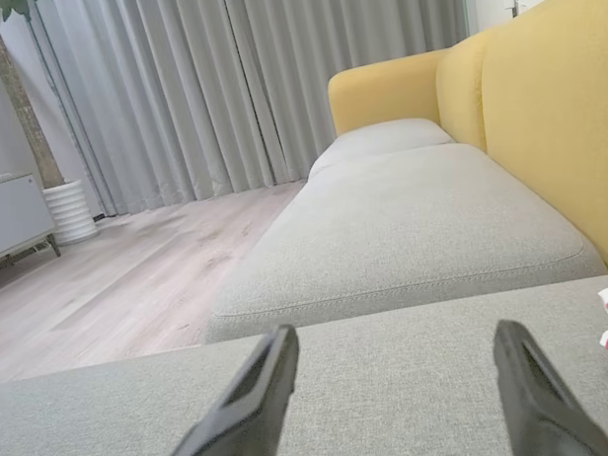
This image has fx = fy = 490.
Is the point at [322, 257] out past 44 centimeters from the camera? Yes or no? yes
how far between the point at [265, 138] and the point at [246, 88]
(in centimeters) 36.0 centimeters
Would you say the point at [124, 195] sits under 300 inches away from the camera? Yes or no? yes
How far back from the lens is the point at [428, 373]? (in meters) 0.315 meters
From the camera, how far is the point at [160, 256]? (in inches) 99.4 inches
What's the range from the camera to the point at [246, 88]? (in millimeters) 3763 millimeters
